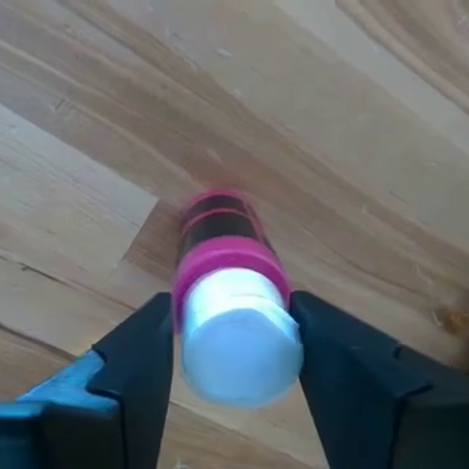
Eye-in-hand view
Q: lateral offset of the tiny pink white-capped bottle at column 222, row 282 from the end effector's fingertips. In centimetres, please. Just the number. Count right as positive.
Answer:
-0.5
Is moving up or moving down in the wrist cam view what aims the gripper at the tiny pink white-capped bottle at column 222, row 282?
Answer:
up
Estimate the camera's range to the tiny pink white-capped bottle at column 222, row 282. In centimetres, please. Just the number.
Answer:
9.9
